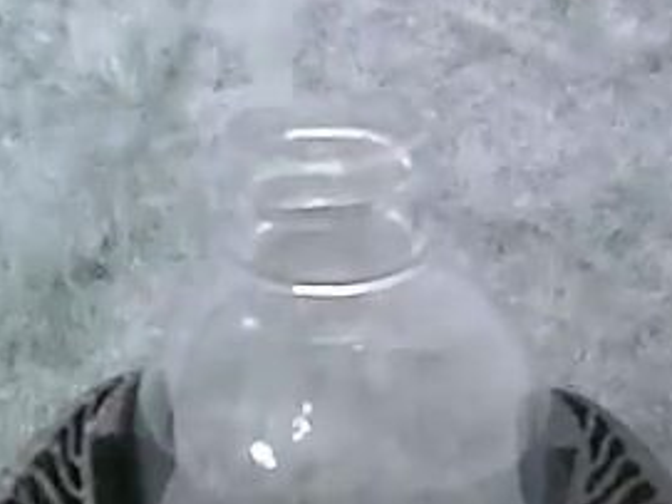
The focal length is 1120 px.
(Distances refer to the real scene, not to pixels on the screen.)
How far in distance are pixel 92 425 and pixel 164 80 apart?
0.14 meters

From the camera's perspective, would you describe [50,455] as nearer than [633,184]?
Yes

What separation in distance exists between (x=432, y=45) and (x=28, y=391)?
12.0 cm

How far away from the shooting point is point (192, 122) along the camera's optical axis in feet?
0.81

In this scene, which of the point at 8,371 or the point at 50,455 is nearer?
the point at 50,455

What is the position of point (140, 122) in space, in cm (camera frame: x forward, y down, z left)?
(24.8, -2.8, 4.3)

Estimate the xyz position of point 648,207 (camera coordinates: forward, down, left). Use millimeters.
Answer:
(247, -10, -70)

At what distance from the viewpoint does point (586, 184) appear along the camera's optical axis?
248 mm

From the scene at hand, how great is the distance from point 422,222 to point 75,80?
0.277 ft

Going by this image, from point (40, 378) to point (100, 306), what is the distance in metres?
0.02

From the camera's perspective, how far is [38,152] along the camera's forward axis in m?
0.24

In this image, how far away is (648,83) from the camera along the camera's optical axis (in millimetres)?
263

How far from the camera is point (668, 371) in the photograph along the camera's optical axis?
228 mm

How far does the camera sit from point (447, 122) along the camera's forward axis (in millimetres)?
253

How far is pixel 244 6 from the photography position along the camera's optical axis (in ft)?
0.87

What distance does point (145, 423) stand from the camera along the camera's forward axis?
5.22 inches

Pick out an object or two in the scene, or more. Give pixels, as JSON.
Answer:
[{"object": "clear bottle", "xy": [323, 289]}]
